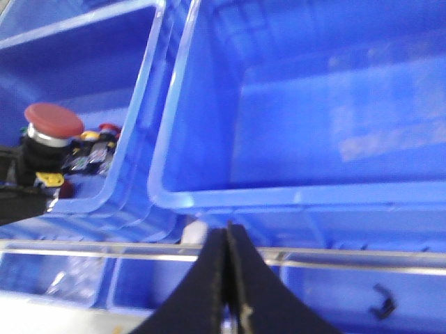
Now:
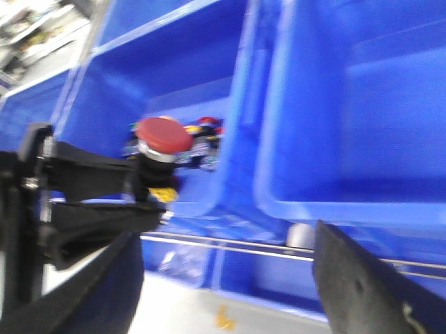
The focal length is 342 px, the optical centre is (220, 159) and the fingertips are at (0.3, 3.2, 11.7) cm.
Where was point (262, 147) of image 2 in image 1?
[157, 144]
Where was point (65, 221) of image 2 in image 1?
out of view
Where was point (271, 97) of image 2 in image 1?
[168, 102]
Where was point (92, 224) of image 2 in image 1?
out of view
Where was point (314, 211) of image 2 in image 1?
[199, 198]
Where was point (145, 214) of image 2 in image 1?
[29, 198]
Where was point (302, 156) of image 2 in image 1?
[195, 159]
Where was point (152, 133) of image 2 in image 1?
[42, 116]
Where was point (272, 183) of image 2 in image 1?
[165, 177]
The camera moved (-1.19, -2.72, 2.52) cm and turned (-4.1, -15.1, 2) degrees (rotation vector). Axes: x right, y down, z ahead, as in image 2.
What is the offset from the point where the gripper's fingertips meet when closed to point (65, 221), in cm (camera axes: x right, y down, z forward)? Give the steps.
Match in image 1: out of view, so can't triangulate
Depth ≈ 22.5 cm
Right of the camera = (x - centre x) · depth / focal length = (65 - 220) · 22.5 / 342 = -10.2 cm
Down from the camera = (y - centre y) · depth / focal length = (221 - 159) · 22.5 / 342 = 4.1 cm
From the fingertips = (right, down, depth) - fingertips = (-10.2, 4.1, 22.5) - (0.3, 3.2, 11.7) = (-10.5, 0.9, 10.8) cm
Between the fingers? no
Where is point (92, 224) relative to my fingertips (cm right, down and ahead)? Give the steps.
Match in image 1: out of view, so can't triangulate
Depth ≈ 22.7 cm
Right of the camera = (x - centre x) · depth / focal length = (92 - 220) · 22.7 / 342 = -8.5 cm
Down from the camera = (y - centre y) · depth / focal length = (224 - 159) · 22.7 / 342 = 4.3 cm
From the fingertips = (right, down, depth) - fingertips = (-8.5, 4.3, 22.7) - (0.3, 3.2, 11.7) = (-8.8, 1.1, 11.0) cm
Between the fingers? no
